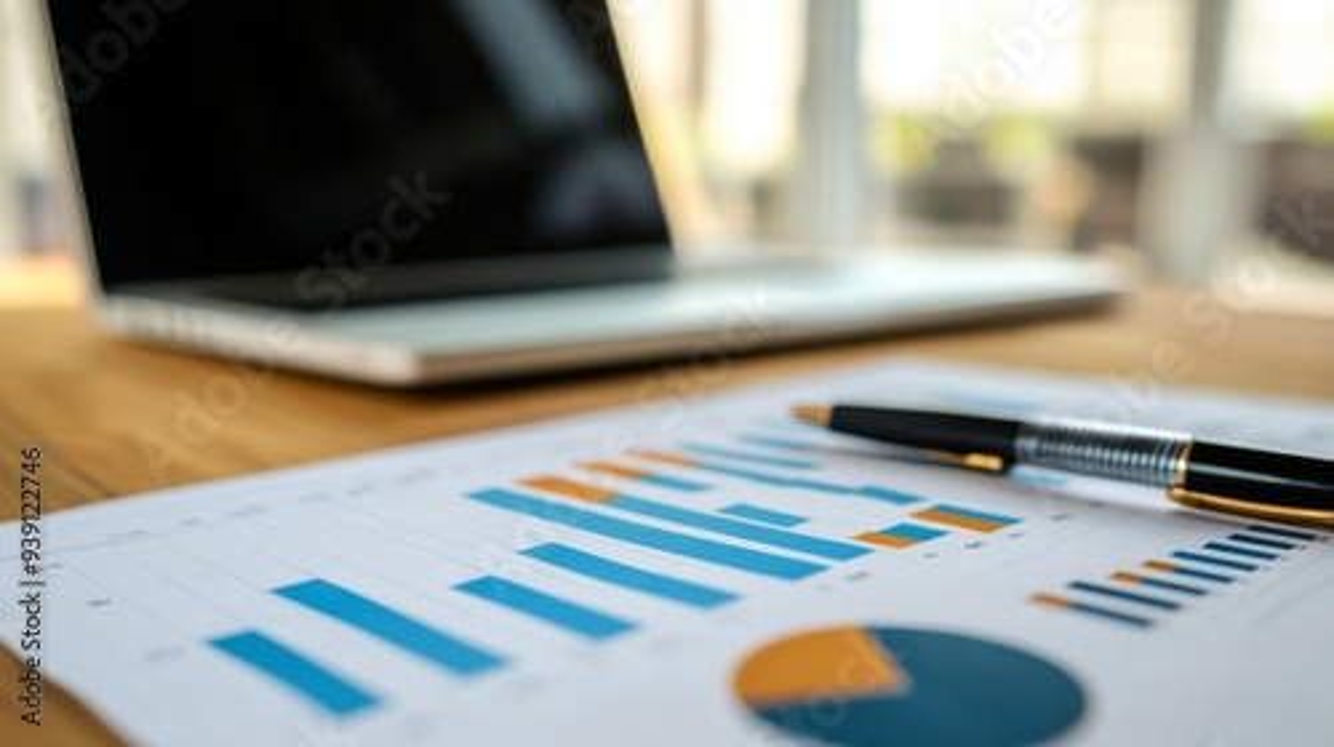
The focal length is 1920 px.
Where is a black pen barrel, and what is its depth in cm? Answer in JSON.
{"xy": [929, 430], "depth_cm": 43.6}
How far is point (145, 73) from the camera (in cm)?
58.6
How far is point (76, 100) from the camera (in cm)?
57.8
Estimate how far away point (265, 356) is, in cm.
54.2
